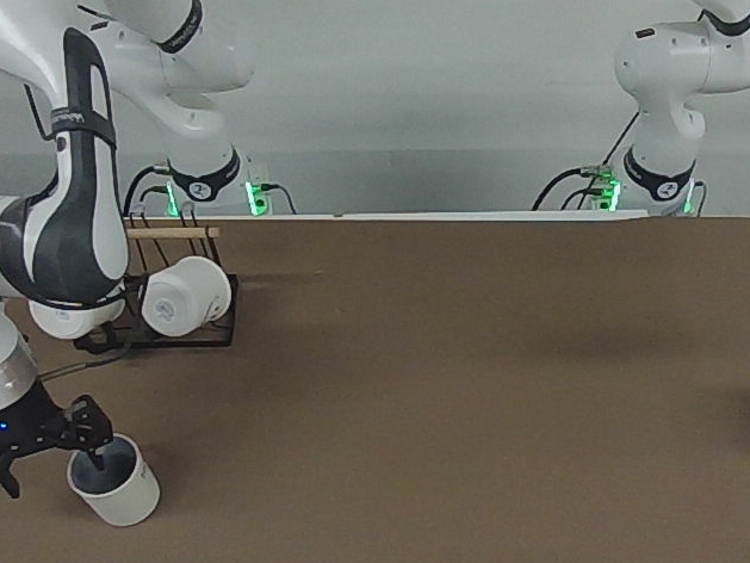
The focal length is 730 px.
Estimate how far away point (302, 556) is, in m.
0.899
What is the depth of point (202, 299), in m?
0.962
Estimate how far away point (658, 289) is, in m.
1.163
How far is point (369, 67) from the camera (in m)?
1.692
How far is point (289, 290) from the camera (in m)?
1.152
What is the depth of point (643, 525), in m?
0.931
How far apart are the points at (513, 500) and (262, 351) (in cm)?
42.6
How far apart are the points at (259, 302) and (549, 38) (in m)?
0.982
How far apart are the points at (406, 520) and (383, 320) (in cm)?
32.9
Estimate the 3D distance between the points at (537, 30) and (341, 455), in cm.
113.5
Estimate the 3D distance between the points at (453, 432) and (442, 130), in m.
1.083
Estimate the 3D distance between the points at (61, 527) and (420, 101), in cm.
127.1
